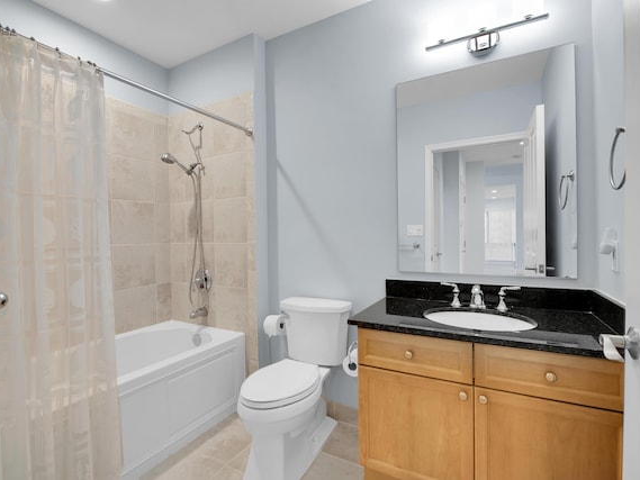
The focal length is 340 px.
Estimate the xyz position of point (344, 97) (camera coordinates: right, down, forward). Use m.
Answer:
(0.15, -0.90, 2.12)

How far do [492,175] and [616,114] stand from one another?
21.3 inches

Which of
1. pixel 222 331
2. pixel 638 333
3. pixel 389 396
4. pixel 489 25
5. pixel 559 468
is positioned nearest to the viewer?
pixel 638 333

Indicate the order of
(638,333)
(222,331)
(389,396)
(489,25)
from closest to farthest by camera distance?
(638,333)
(389,396)
(489,25)
(222,331)

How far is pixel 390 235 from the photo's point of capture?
201cm

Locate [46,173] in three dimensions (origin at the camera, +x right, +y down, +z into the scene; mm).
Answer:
(-1081, -262, 1303)

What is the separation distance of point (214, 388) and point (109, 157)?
177 centimetres

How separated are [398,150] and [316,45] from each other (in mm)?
932

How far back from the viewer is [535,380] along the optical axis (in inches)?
46.7

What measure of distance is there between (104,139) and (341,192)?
1295 mm

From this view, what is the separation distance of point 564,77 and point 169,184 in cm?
271

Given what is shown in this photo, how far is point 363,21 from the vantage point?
2.05 meters

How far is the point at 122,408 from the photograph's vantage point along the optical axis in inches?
64.4

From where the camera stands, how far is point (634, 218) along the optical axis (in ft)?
2.40

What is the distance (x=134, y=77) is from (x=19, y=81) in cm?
149

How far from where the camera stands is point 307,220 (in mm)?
2264

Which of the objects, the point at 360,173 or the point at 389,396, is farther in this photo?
the point at 360,173

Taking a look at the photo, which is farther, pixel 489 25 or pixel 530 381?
pixel 489 25

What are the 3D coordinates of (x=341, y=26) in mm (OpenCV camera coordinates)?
(133, -1348, 2123)

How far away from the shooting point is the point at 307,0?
2.02m

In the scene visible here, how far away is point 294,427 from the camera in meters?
1.61

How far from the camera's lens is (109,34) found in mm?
2298

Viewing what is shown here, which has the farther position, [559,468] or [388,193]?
[388,193]
